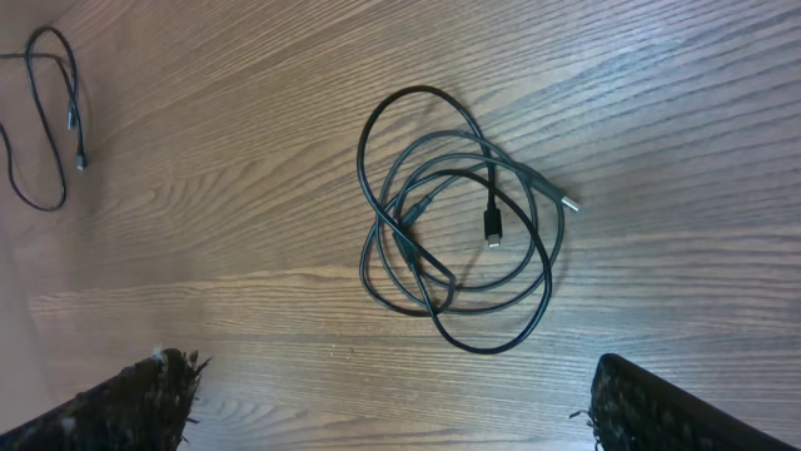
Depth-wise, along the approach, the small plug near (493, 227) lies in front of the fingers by 20.4 cm.
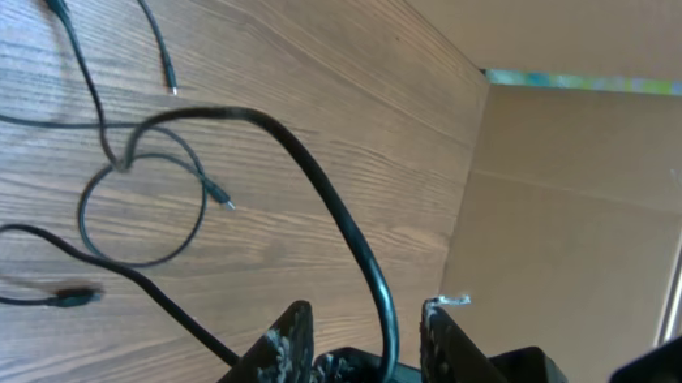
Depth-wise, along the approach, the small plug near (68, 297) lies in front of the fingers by 23.2 cm.
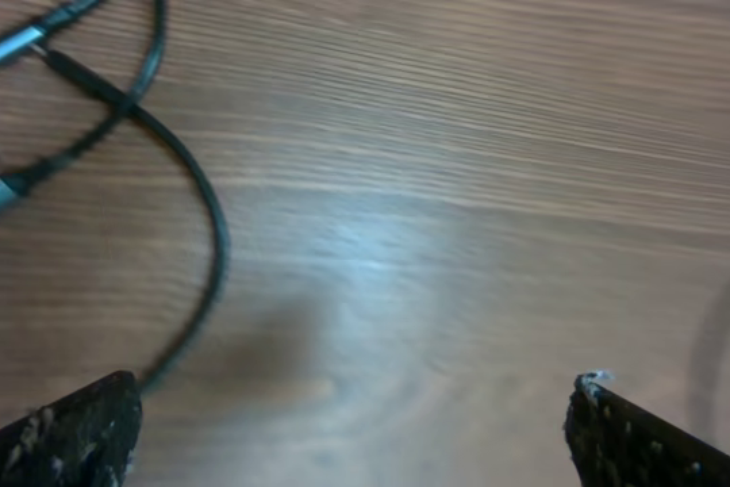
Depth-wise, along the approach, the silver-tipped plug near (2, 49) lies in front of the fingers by 11.5 cm.
